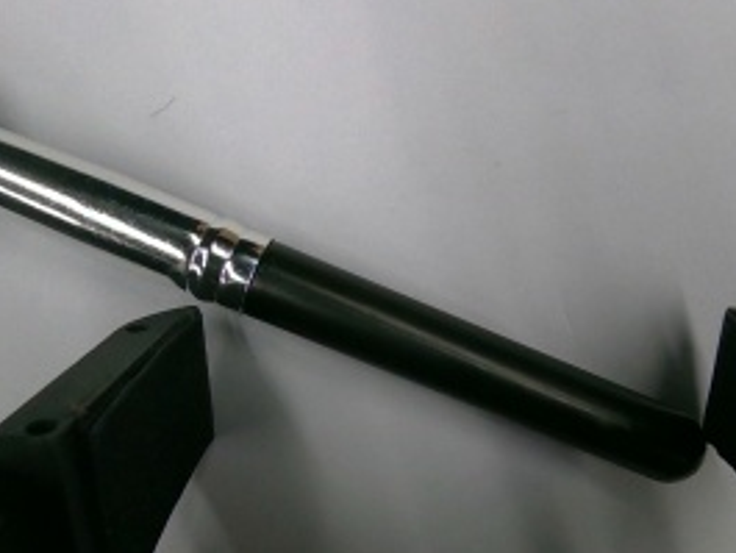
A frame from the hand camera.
The overall length of the black handle located at 309,298 works out to 7 centimeters.
The width of the black handle located at 309,298 is 1 centimeter.
